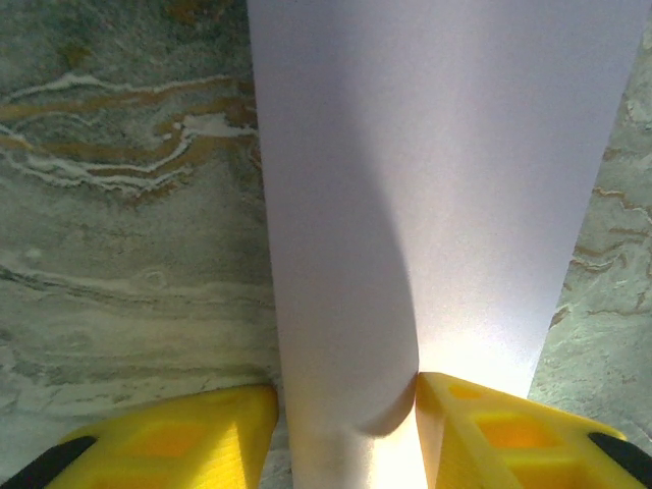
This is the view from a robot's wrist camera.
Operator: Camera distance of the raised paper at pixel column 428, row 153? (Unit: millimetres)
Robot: 79 millimetres
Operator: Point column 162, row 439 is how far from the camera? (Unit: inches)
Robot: 2.8 inches
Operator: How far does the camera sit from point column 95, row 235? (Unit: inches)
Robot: 2.4 inches
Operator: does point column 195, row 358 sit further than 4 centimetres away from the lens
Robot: Yes
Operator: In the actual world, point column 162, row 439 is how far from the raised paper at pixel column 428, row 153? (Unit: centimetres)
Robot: 7.3 centimetres
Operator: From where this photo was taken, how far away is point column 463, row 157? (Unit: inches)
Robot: 3.2 inches
